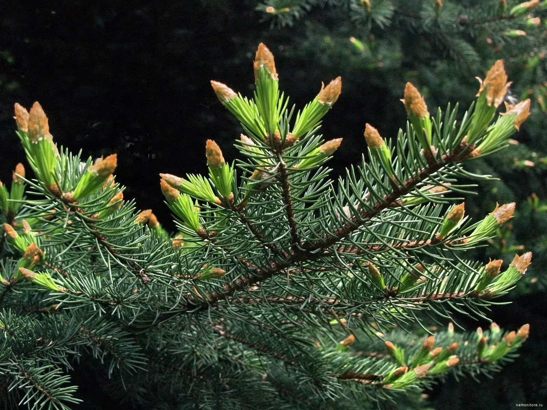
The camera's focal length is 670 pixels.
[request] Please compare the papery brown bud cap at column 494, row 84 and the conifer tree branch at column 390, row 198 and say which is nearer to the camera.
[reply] the papery brown bud cap
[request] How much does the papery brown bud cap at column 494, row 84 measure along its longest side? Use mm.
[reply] about 17 mm
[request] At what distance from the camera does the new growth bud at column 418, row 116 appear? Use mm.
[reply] about 260 mm
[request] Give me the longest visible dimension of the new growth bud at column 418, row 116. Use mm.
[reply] about 29 mm
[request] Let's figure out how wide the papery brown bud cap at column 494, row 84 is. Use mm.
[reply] about 12 mm
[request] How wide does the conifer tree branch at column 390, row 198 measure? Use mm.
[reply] about 4 mm
